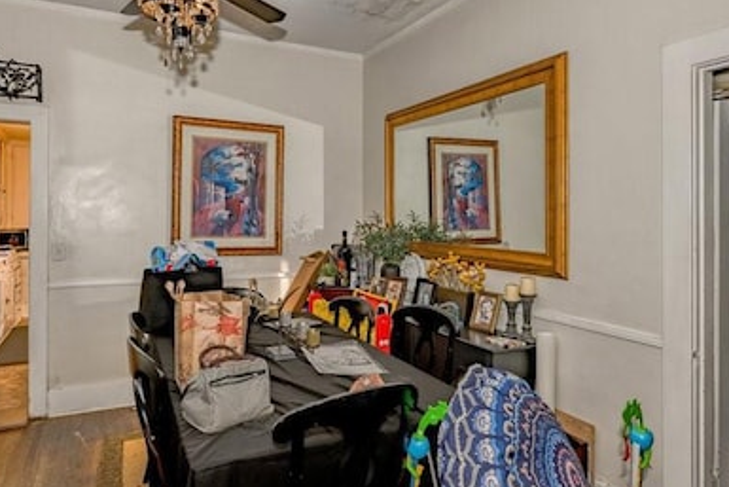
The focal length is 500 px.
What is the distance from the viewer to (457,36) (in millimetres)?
3432

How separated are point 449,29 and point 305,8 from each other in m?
1.05

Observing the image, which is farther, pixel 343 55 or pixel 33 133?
pixel 343 55

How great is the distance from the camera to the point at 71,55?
3554 millimetres

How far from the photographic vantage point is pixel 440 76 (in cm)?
363

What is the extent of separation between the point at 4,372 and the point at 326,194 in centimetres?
344

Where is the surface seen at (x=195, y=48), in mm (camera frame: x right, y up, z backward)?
(-1374, 1593, -3917)

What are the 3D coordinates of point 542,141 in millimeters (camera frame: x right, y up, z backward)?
(987, 584, -2842)

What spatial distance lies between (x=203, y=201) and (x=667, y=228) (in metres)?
3.21

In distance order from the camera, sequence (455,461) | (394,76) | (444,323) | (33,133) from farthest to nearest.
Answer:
(394,76) > (33,133) > (444,323) > (455,461)

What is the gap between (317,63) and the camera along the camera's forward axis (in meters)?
4.48

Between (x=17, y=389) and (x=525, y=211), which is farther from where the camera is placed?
(x=17, y=389)

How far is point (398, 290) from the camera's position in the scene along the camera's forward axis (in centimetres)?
355

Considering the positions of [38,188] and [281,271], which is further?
[281,271]

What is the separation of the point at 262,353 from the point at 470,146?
1.99 metres

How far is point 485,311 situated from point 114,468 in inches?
93.0

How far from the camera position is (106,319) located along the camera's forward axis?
3.84m

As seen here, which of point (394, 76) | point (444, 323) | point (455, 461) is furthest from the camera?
point (394, 76)

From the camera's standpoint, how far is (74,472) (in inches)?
116

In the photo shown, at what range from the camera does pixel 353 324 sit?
11.2 feet

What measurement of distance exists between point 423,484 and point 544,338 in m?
1.18

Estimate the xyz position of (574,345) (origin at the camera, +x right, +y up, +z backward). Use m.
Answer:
(1.07, -0.51, -2.70)

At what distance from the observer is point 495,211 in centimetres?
324
